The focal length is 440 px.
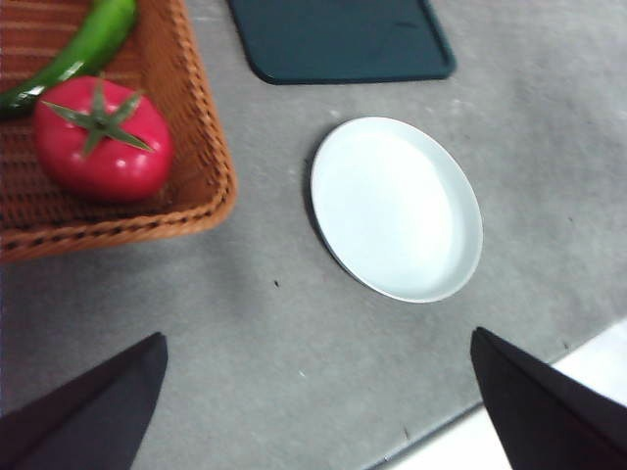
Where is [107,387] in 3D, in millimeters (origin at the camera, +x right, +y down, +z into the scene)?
(-45, 32, 94)

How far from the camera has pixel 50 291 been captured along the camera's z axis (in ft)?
0.96

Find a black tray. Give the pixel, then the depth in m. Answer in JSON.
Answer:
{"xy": [337, 39], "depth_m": 0.482}

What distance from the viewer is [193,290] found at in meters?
0.33

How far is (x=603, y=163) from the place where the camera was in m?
0.62

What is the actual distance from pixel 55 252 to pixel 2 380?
9.1 cm

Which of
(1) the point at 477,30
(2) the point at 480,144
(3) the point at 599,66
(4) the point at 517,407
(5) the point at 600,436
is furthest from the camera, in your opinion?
(3) the point at 599,66

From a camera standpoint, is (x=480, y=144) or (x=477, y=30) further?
(x=477, y=30)

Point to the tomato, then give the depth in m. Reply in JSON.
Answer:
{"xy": [103, 152], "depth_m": 0.264}

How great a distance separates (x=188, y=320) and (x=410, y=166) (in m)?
0.27

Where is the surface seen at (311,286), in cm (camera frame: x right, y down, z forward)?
(-0.8, 4.3, 37.4)

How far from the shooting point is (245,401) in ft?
1.06

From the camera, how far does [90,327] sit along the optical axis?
296mm

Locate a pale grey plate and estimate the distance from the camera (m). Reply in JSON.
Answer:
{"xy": [398, 207], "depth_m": 0.439}

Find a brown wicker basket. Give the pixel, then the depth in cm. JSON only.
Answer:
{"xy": [200, 186], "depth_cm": 31.8}

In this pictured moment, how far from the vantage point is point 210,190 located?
308 millimetres

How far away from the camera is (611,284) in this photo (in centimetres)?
54.1

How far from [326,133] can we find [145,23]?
18.0 cm

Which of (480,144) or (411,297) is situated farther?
(480,144)

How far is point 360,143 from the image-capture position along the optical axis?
1.455 feet

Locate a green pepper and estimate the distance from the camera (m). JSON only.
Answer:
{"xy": [73, 53], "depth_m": 0.317}

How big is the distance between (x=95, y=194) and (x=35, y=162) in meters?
0.07
